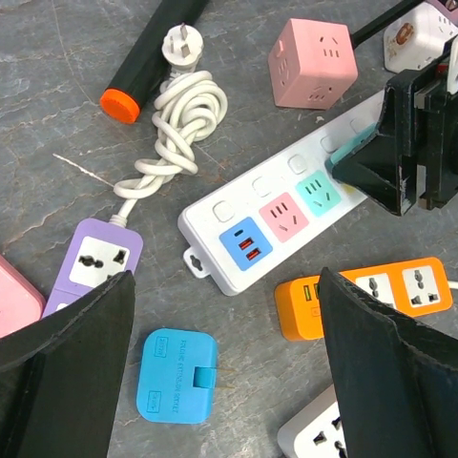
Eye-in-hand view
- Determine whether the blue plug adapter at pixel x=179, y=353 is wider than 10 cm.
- No
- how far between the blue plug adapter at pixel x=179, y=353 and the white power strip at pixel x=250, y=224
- Roughly 11.3 cm
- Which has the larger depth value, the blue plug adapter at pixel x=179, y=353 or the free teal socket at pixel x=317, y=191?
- The free teal socket
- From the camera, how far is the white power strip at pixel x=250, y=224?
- Roughly 33.4 cm
